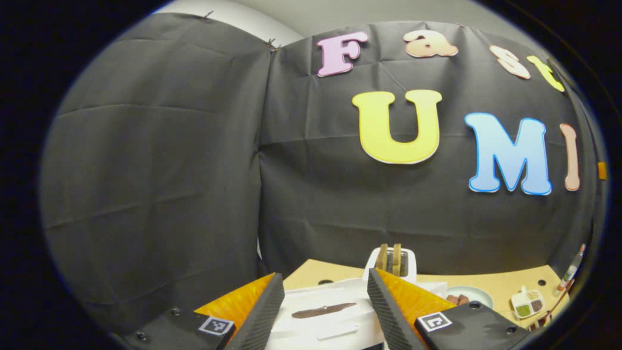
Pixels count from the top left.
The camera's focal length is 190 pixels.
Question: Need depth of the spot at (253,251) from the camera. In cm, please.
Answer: ~86.3 cm

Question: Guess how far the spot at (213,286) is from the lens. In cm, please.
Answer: ~65.0 cm

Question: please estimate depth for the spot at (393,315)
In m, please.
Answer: ~0.068 m

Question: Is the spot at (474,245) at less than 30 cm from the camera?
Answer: Nope

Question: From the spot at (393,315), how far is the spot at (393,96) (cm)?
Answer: ~76.9 cm

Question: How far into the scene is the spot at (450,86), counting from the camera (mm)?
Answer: ~509 mm

